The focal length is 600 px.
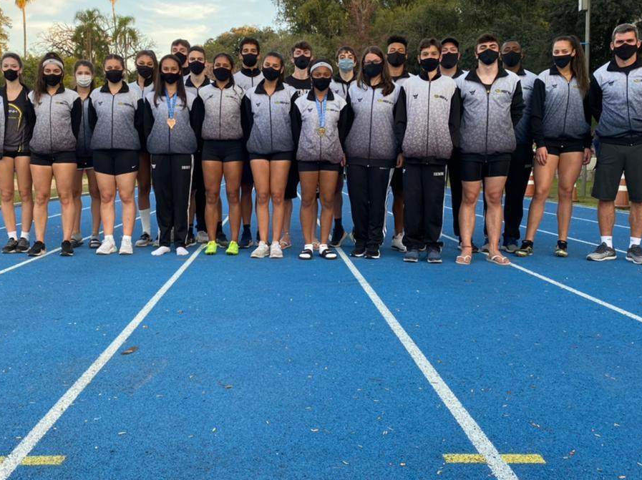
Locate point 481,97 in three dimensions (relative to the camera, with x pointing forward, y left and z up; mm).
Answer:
(6692, -1757, 1573)

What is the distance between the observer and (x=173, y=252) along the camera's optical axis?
24.5 ft

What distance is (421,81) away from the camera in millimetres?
6638

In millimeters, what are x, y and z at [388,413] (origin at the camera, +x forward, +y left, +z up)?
(3117, -336, -865)

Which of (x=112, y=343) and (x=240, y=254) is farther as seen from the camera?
(x=240, y=254)

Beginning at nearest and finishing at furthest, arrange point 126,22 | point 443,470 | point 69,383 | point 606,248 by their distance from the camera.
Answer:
point 443,470, point 69,383, point 606,248, point 126,22

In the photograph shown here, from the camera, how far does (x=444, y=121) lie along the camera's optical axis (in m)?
6.60

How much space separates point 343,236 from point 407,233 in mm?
1471

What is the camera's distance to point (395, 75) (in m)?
7.41

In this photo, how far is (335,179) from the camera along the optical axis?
23.3 ft

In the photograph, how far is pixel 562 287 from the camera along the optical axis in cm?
587

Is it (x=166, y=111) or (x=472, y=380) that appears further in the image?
(x=166, y=111)

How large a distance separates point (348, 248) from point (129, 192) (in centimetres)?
285

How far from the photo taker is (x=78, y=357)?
3.78m

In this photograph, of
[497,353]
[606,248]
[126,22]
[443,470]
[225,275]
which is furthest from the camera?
[126,22]

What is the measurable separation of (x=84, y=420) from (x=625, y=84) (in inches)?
256

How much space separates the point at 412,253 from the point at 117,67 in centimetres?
409

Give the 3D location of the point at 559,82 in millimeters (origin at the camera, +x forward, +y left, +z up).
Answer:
(7142, -2771, 1844)

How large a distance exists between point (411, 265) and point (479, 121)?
1748mm

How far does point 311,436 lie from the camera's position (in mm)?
2857

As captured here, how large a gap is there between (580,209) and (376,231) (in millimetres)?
8228

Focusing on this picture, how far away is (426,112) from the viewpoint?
6615 millimetres

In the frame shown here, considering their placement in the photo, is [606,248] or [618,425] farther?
[606,248]
